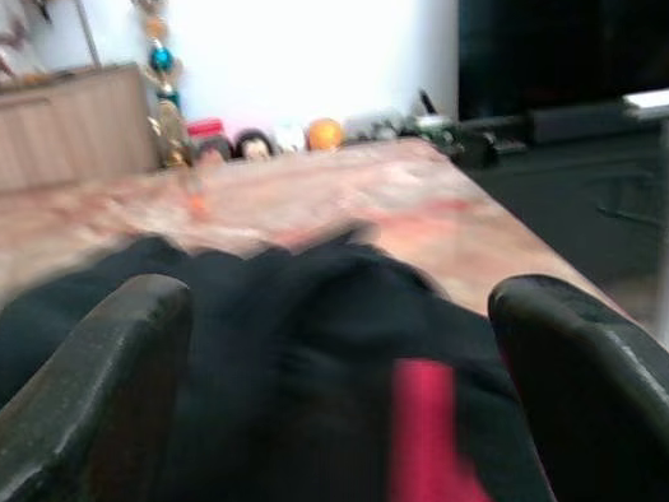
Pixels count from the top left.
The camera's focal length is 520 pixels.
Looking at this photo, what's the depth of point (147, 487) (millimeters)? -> 71 mm.
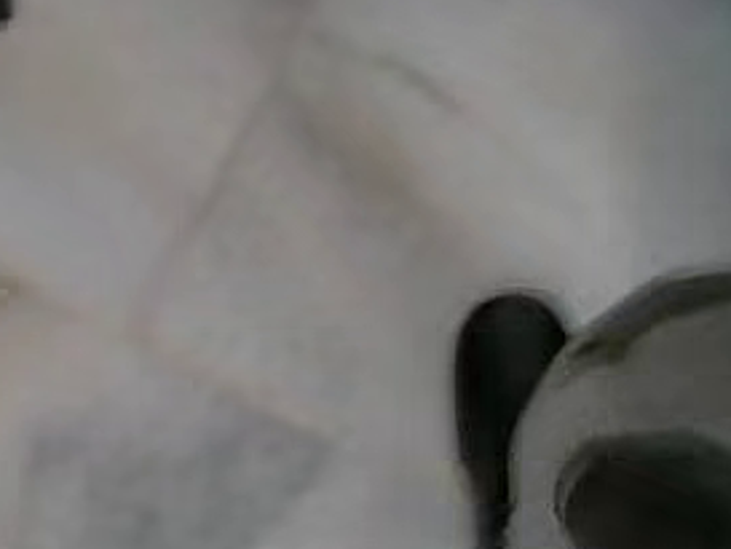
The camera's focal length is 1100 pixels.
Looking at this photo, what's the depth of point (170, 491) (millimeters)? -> 617 mm.
